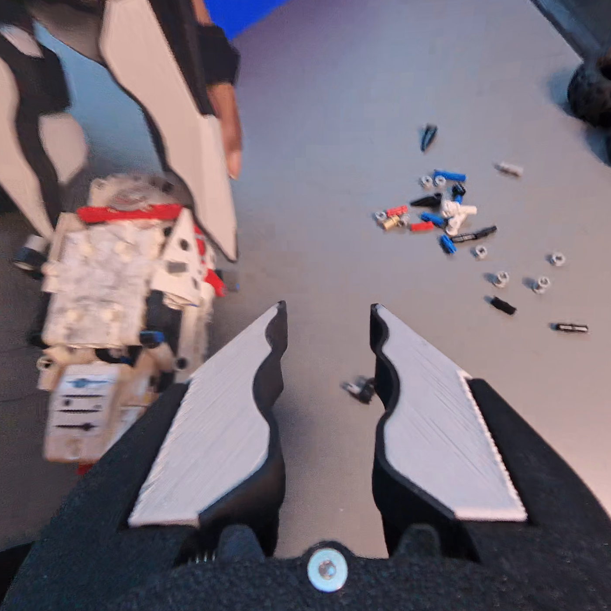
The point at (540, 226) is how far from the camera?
Its depth is about 240 mm.
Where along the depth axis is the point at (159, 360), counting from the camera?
155 mm.
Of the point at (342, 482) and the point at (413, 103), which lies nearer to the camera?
The point at (342, 482), by the look of it.
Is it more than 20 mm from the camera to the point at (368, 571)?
Yes
